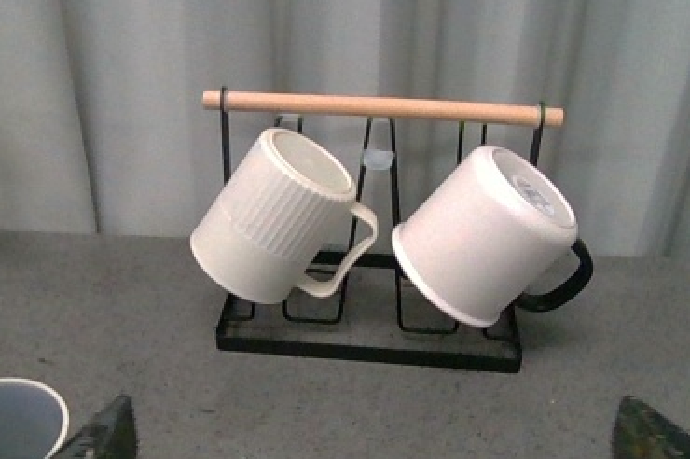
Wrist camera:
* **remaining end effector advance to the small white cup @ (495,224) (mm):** 322
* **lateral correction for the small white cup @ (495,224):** right
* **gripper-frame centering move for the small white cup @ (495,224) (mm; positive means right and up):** 110, -144
